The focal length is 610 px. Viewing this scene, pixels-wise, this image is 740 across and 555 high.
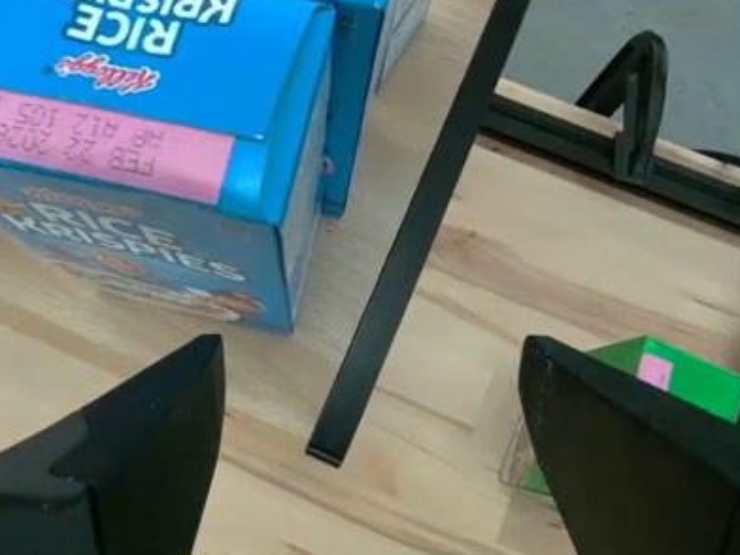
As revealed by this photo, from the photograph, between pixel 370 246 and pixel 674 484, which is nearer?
pixel 674 484

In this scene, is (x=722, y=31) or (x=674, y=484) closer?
(x=674, y=484)

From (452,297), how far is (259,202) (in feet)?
0.935

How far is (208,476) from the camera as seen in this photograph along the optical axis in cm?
9.6

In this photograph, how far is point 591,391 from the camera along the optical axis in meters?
0.084

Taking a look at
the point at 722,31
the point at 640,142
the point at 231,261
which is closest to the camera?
the point at 231,261

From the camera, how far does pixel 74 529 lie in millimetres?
54

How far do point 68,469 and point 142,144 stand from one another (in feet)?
0.182

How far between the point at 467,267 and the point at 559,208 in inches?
2.84

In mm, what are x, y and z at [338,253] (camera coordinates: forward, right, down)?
(218, -12, -9)

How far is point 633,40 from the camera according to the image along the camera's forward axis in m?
0.393

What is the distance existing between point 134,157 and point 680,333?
367 millimetres

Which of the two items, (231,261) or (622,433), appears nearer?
(622,433)

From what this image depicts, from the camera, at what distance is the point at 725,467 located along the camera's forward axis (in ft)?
0.212

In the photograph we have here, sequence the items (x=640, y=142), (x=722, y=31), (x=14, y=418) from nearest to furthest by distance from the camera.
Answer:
(x=14, y=418)
(x=640, y=142)
(x=722, y=31)

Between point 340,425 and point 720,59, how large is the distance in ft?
4.761

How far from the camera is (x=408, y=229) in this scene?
7.53 inches

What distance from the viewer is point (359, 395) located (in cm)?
17.8

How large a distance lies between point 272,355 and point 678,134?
128.0 centimetres

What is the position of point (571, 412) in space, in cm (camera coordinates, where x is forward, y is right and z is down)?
(9.0, 2.8, 1.9)

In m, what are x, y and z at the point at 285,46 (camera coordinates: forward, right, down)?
(0.103, -0.015, -0.040)

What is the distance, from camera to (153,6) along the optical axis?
0.334 ft

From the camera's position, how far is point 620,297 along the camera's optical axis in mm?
383
